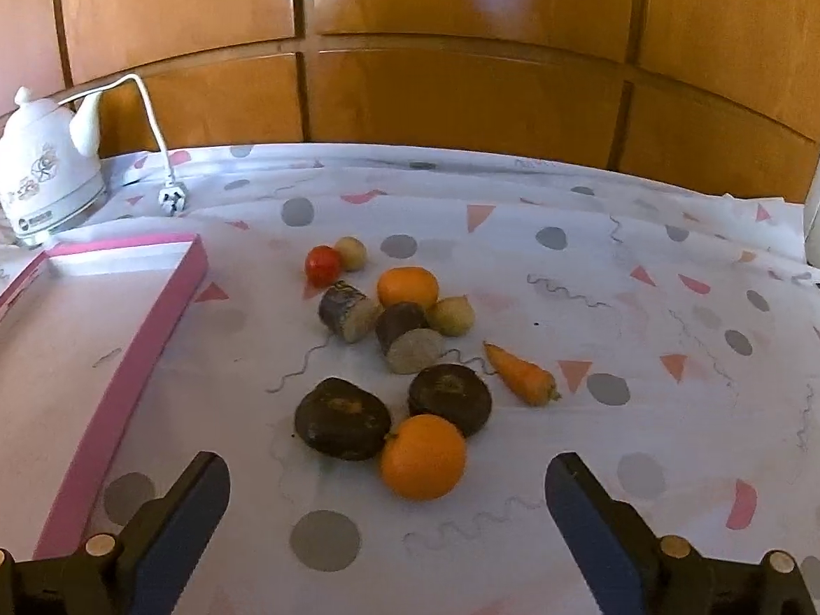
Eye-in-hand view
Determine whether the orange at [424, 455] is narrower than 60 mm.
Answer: yes
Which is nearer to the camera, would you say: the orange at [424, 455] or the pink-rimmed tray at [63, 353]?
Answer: The orange is nearer.
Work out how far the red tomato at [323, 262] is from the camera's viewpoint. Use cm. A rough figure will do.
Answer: 30 cm, roughly.
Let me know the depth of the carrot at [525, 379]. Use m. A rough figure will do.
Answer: The carrot at [525, 379] sits about 0.23 m away.
